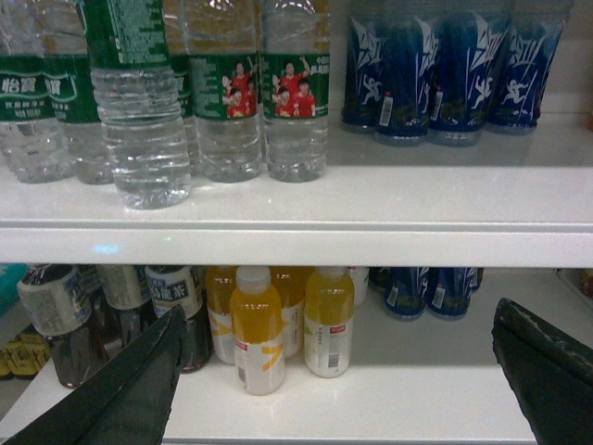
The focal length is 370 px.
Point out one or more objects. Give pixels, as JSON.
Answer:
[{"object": "water bottles", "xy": [144, 111]}]

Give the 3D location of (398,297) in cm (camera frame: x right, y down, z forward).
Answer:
(15.3, 10.7, 59.8)

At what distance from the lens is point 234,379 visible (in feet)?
1.68

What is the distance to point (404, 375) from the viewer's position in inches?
20.53

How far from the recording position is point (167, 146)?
294mm

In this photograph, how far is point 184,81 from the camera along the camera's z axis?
0.33 meters

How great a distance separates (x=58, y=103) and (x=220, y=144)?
143 mm

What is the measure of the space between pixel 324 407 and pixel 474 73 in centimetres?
45.2

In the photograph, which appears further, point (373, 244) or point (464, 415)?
point (464, 415)

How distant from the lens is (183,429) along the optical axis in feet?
1.48

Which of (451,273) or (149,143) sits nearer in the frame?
(149,143)

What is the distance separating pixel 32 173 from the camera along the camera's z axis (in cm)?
35.8

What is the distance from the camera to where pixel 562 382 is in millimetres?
77

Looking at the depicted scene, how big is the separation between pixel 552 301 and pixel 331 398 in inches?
17.78

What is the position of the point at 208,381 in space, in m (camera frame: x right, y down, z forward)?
(-0.132, 0.208, 0.509)

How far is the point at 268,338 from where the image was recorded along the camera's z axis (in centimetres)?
43.9

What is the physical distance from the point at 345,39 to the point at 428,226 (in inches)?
14.03

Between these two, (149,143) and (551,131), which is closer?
(149,143)
